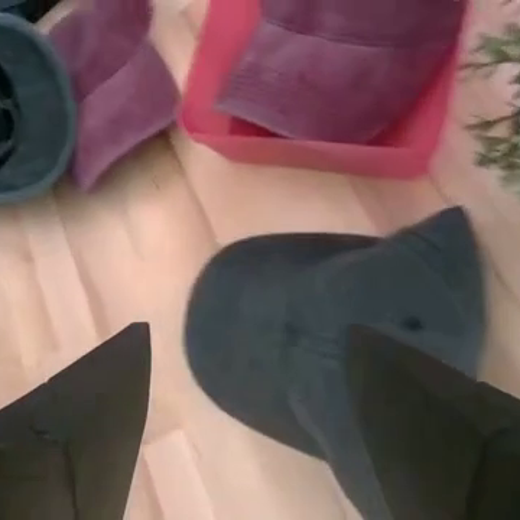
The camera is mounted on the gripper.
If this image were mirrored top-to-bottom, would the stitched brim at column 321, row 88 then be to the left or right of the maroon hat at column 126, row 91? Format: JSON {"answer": "right"}
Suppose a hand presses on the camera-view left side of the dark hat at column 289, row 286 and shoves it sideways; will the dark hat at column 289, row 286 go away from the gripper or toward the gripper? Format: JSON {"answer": "away from the gripper"}
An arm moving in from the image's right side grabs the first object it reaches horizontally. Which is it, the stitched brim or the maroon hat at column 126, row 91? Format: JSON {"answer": "the stitched brim"}
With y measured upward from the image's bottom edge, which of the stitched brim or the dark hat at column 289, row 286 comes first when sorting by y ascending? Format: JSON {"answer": "the dark hat"}
